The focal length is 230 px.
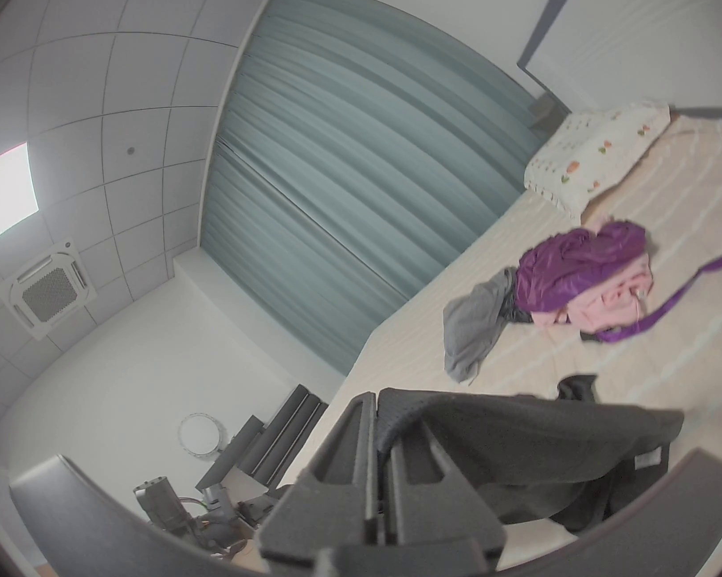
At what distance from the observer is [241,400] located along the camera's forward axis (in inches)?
98.59

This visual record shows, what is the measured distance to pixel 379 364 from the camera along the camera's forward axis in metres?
1.135

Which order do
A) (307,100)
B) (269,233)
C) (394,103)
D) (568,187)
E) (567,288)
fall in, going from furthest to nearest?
(269,233), (307,100), (394,103), (568,187), (567,288)

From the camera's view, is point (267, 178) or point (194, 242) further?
point (194, 242)

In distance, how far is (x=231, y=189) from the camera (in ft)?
7.027

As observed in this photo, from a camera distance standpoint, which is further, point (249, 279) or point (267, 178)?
point (249, 279)

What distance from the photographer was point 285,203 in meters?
1.955

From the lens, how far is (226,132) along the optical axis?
1.817 metres

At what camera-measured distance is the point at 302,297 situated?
250.8cm

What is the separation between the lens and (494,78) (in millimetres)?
907

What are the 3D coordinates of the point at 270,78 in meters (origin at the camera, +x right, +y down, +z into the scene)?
(-0.769, -1.706, 1.382)

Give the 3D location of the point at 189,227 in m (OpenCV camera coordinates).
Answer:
(-2.248, -0.763, 2.533)

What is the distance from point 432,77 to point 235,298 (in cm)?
309.8

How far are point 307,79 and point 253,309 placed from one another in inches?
102.74

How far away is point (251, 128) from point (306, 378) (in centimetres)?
278.9

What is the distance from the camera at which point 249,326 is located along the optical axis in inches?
108.01

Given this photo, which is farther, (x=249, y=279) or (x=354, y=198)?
(x=249, y=279)

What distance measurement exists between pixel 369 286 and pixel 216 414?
91.82 inches

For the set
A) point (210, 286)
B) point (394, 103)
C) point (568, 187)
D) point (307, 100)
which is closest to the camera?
point (568, 187)

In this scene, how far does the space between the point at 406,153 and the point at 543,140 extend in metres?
0.886

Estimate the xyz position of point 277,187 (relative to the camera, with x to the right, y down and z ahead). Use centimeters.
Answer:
(-76.3, -90.0, 190.4)

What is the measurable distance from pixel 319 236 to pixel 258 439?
2.188 metres

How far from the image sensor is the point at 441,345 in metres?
0.732
